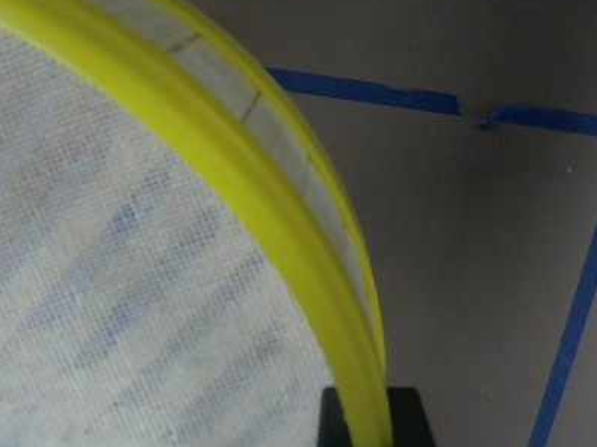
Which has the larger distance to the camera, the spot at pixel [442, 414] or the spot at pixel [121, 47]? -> spot at pixel [442, 414]
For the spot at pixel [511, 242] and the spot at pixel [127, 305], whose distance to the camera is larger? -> spot at pixel [511, 242]
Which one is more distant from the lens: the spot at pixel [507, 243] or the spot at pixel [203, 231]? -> spot at pixel [507, 243]
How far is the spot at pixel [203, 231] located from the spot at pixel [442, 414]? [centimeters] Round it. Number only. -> 28
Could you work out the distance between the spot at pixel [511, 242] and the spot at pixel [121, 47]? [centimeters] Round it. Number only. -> 28
